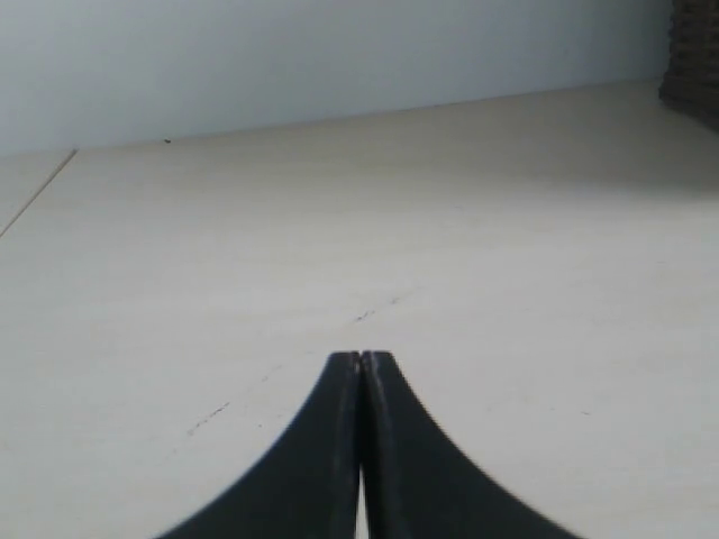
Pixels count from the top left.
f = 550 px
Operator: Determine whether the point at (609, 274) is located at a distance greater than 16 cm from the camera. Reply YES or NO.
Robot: YES
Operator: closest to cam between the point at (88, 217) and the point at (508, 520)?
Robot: the point at (508, 520)
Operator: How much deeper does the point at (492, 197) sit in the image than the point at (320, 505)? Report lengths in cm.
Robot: around 41.9 cm
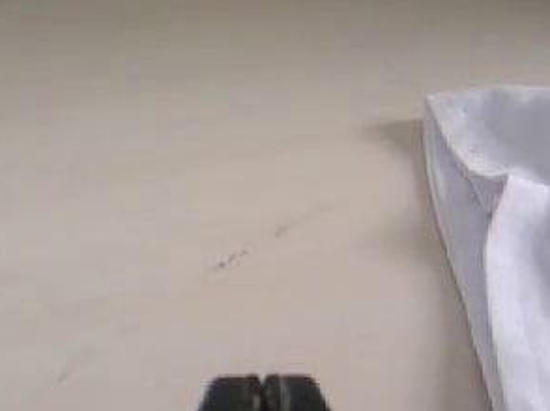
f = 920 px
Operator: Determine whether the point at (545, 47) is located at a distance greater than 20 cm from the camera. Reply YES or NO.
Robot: YES
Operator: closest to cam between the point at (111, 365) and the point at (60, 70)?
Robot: the point at (111, 365)
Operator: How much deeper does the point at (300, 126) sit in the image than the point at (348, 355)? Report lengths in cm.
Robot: around 10.7 cm
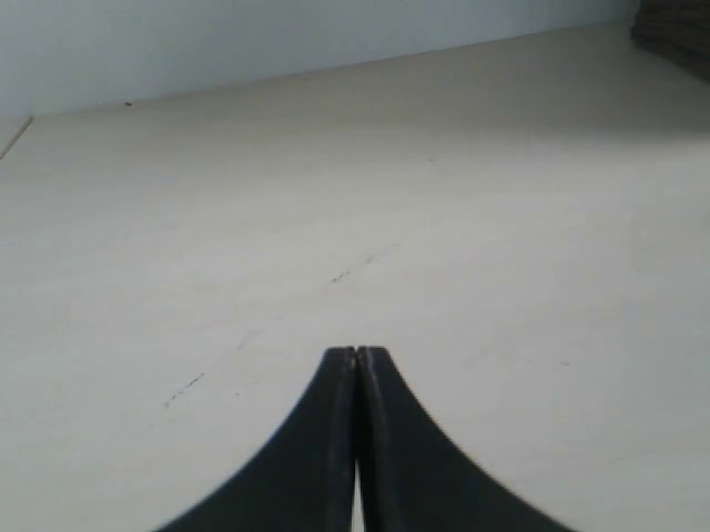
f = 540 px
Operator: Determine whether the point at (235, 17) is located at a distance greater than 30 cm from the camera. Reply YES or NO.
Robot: YES
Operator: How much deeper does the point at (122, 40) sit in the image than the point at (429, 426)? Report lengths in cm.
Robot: around 53.4 cm
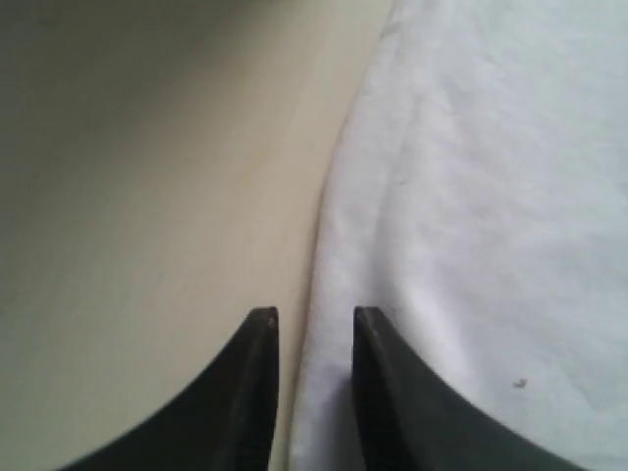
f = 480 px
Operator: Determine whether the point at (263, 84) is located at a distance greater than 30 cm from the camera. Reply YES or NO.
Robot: NO
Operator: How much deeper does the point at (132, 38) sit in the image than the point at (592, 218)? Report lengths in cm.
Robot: around 4.5 cm
